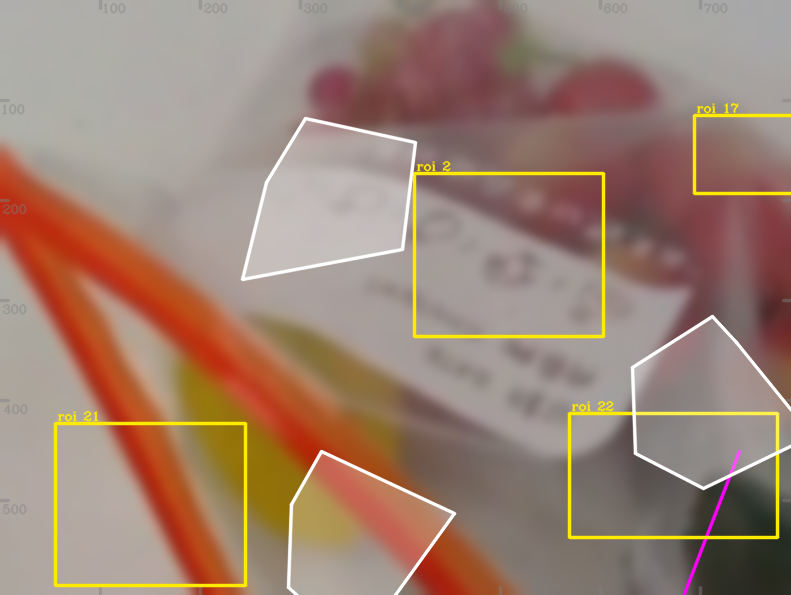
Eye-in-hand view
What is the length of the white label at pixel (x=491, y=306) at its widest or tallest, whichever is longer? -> approximately 3.9 inches
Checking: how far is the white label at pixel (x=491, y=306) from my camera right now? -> approximately 10.5 inches
